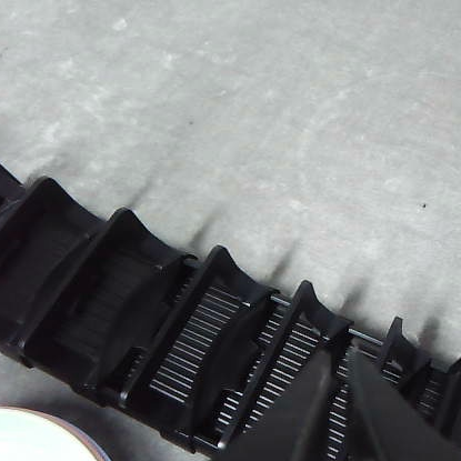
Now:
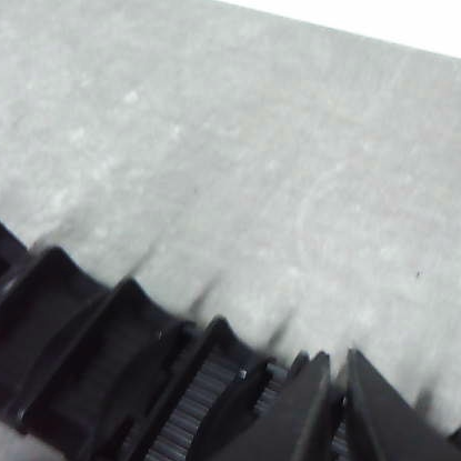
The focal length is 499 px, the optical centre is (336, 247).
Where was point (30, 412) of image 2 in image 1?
[31, 342]
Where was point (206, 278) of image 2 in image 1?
[205, 211]
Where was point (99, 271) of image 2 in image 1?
[95, 205]
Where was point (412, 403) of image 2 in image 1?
[418, 335]
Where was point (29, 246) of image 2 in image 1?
[22, 181]
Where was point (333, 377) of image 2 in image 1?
[339, 306]
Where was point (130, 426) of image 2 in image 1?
[134, 356]
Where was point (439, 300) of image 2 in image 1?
[446, 231]
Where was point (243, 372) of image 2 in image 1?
[246, 305]
